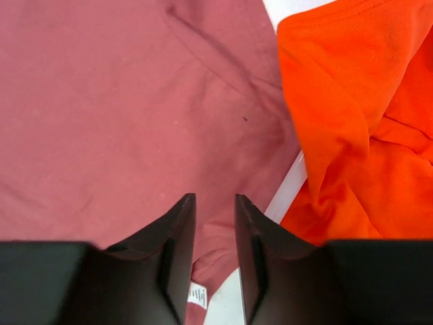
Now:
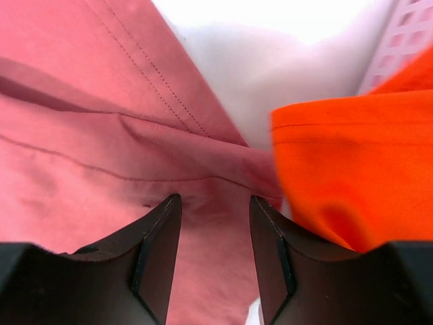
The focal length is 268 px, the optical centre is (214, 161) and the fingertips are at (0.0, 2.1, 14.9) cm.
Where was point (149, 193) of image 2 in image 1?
[246, 108]
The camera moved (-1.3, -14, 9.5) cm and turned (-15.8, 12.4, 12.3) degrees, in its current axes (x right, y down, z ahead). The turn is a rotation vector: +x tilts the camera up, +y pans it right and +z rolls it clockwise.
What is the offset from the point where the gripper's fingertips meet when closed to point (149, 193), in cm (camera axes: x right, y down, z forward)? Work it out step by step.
Match in image 1: (246, 108)
Lens distortion: small
Corrected for the turn = (246, 108) rotated by (15.8, -12.4, -12.3) degrees = (166, 25)
Parallax in y = 25 − 193 = -168 px
Pixels from centre = 25 − 161 = -136 px
Depth = (focal length × move down − pixels from centre × move ahead) ÷ parallax = (268 × (-14) − (-136) × 9.5) ÷ (-168) = (-3752 − (-1292)) ÷ (-168) = -2460 ÷ (-168) = 14.6 cm
Right of the camera = (x − centre x) × depth ÷ focal length = (149 − 214) × 14.6 ÷ 268 = -3.5 cm
Down from the camera = (y − centre y) × depth ÷ focal length = (193 − 161) × 14.6 ÷ 268 = 1.7 cm
From the fingertips = (right, down, depth) − fingertips = (-3.5, 1.7, 14.6) − (0.0, 2.1, 14.9) = (-3.5, -0.4, -0.3) cm
Is that point where the fingertips would close? maybe
